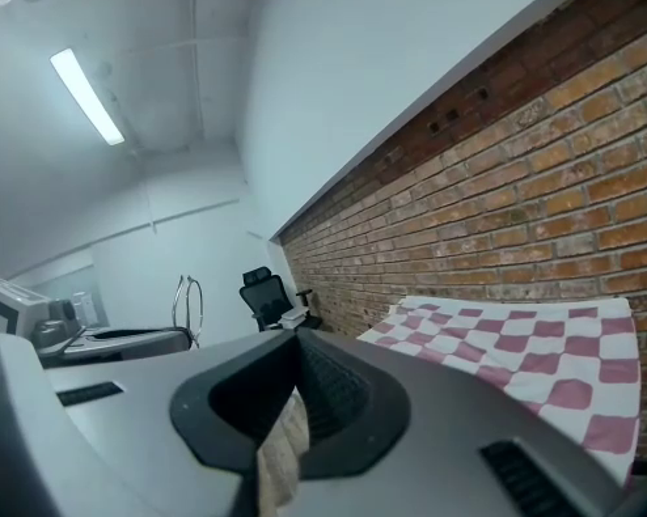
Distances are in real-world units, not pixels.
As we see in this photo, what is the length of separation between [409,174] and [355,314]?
1068 millimetres

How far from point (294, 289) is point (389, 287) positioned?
5.808ft

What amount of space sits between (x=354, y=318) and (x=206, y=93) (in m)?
2.670

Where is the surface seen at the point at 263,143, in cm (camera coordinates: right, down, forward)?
(-51.2, -100.8, 150.7)

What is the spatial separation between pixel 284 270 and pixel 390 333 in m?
2.057

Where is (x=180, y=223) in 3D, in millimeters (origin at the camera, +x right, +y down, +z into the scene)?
(-1859, -427, 2162)

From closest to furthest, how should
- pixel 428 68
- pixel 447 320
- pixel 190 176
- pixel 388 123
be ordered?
pixel 428 68
pixel 388 123
pixel 447 320
pixel 190 176

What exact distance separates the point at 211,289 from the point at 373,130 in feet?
8.151

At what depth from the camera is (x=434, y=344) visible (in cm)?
54.1

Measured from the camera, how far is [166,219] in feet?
6.847

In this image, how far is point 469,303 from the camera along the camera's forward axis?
662mm

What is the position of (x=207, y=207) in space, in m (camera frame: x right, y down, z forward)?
(-1.540, -0.661, 2.311)

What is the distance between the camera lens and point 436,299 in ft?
2.605

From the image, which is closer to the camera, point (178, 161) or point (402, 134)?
point (402, 134)

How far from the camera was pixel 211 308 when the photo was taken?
2.277 metres

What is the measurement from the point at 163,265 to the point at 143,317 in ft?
2.431

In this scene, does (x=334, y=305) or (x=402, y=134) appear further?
(x=334, y=305)

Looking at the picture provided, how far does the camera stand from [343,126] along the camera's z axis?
2.308 ft

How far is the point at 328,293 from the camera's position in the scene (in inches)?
70.39

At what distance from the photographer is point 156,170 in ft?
6.623

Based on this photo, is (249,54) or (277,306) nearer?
(249,54)

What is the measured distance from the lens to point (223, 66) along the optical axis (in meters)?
1.236

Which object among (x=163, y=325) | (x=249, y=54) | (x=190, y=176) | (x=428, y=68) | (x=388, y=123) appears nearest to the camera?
(x=428, y=68)
